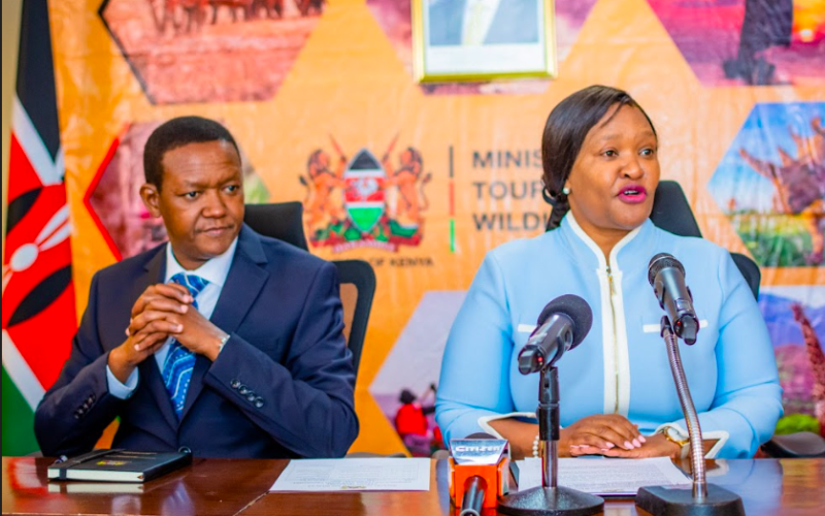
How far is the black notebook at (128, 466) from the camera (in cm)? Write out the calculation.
Opposite edges: (49, 466), (185, 466)
True span ≈ 18.7 cm
Span in the image = 185 - 49 = 136 px
Focal length ≈ 1770 px
Distance = focal length * true span / span in the image = 1770 * 18.7 / 136 = 243.4 cm
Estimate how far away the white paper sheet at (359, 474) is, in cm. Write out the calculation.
Opposite edges: (279, 475), (430, 473)
True span ≈ 20.6 cm
Span in the image = sqrt((430 - 279)^2 + (475 - 473)^2) = 151 px
Distance = focal length * true span / span in the image = 1770 * 20.6 / 151 = 241.5 cm
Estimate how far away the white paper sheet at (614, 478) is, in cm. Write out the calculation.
Opposite edges: (517, 475), (690, 477)
True span ≈ 22.7 cm
Span in the image = sqrt((690 - 517)^2 + (477 - 475)^2) = 173 px
Distance = focal length * true span / span in the image = 1770 * 22.7 / 173 = 232.2 cm
